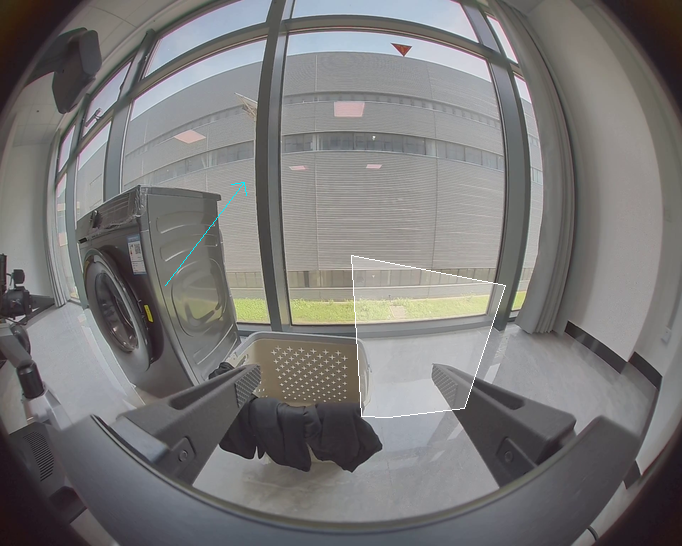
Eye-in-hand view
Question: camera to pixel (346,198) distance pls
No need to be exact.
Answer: 94 centimetres

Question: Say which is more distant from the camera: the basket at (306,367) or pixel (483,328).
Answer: pixel (483,328)

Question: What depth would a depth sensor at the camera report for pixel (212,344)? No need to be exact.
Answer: 61 centimetres

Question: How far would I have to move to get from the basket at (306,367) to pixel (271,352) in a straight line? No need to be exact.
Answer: 13 centimetres

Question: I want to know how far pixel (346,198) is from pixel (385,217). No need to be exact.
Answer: 23 centimetres

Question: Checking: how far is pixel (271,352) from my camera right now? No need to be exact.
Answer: 57 centimetres

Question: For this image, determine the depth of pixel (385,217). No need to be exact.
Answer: 97 centimetres

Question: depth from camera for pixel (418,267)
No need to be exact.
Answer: 106 centimetres

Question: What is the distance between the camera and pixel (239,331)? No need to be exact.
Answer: 108 centimetres

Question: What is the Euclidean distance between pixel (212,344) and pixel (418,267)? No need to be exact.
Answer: 111 centimetres

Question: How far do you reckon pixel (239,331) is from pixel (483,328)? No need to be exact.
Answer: 167 centimetres

